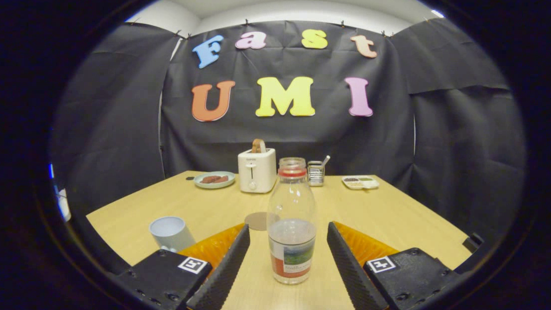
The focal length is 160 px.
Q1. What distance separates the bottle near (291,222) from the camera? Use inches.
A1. About 6.3 in from the camera.

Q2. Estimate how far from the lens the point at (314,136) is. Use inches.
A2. 34.6 in.

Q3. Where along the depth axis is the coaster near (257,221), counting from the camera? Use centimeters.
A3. Close to 40.8 cm.

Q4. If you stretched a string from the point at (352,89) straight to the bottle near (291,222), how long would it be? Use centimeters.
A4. Around 97.2 cm, point to point.

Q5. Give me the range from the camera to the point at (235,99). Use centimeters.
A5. Its depth is about 96.5 cm.

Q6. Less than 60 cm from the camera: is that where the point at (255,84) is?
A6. No.

